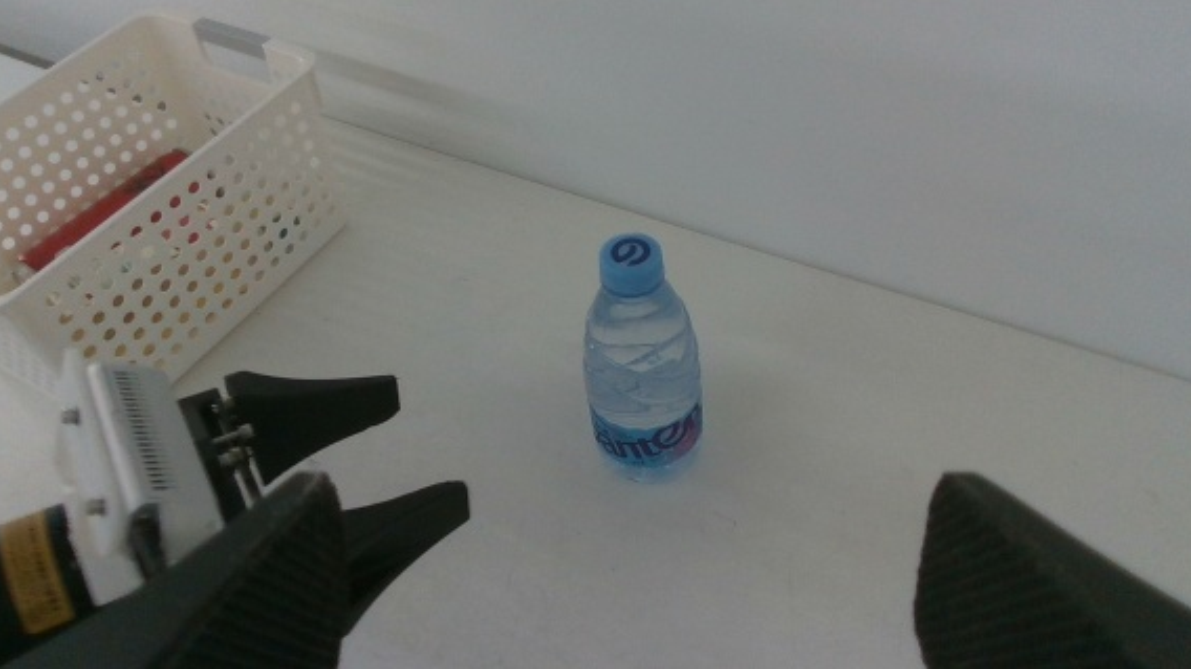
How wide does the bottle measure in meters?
0.059
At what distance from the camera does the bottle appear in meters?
0.488
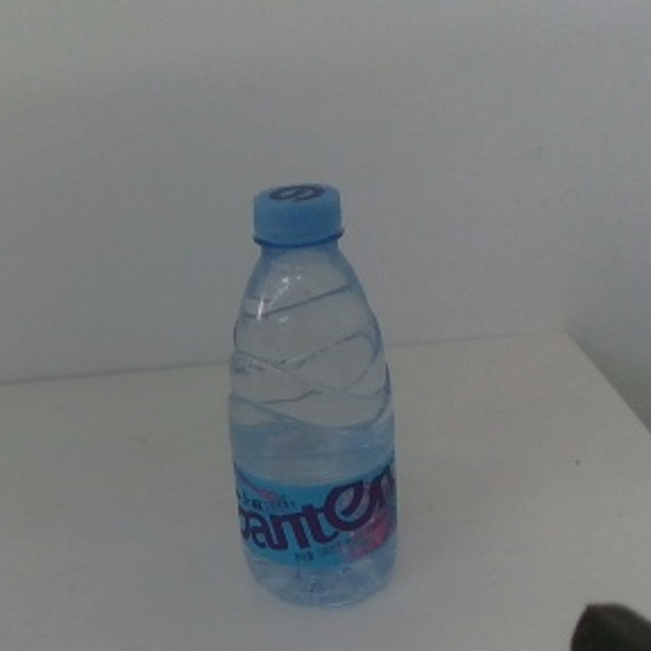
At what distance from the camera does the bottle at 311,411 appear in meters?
0.372
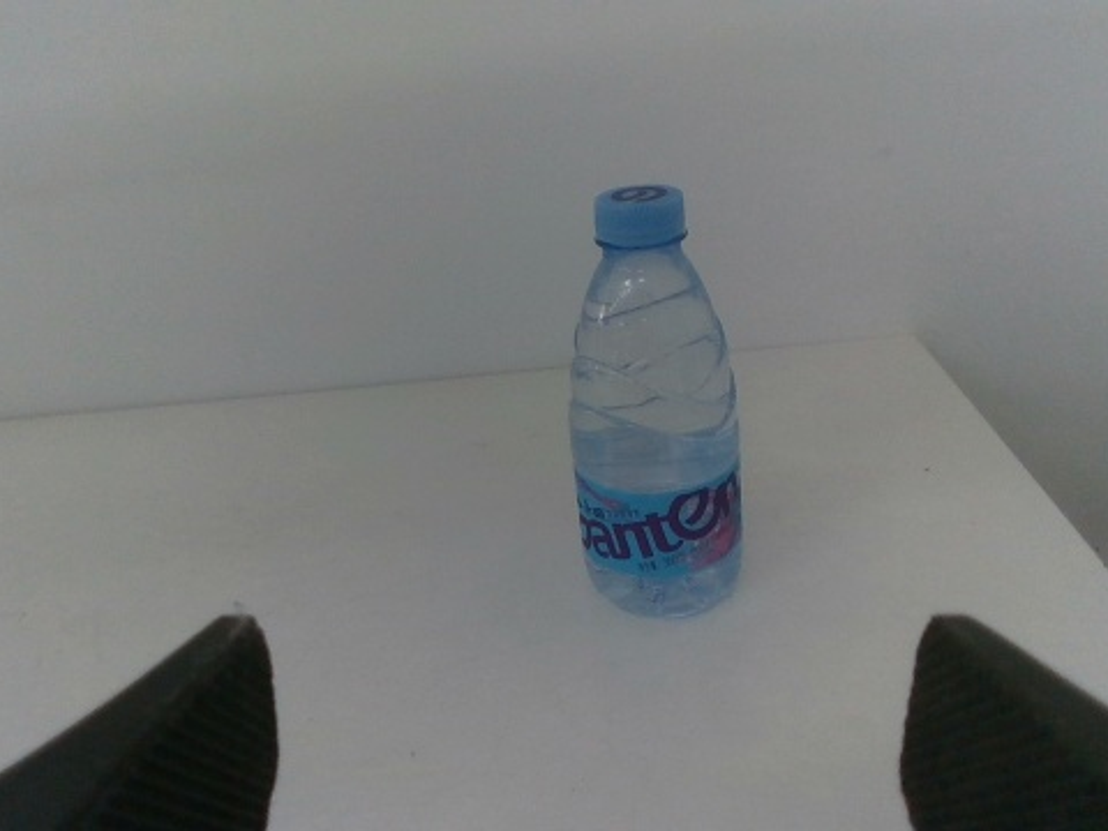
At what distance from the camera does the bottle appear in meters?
0.373
